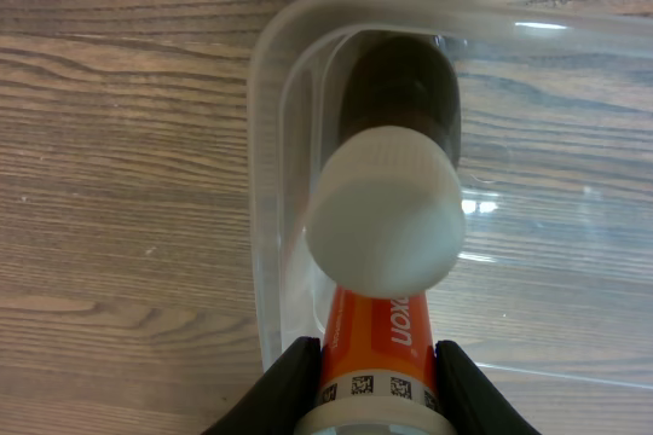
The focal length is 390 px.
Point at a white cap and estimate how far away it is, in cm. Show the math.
Location: (386, 218)
Edges: (385, 127), (385, 297)
Size in the image = 297 - 127 = 170 px
Real size: about 3.1 cm
Distance = focal length * real size / size in the image = 390 * 3.1 / 170 = 7.1 cm
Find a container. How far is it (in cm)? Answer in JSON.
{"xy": [595, 297], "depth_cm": 22.0}
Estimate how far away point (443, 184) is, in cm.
6.5
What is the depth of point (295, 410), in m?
0.070
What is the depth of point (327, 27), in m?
0.158
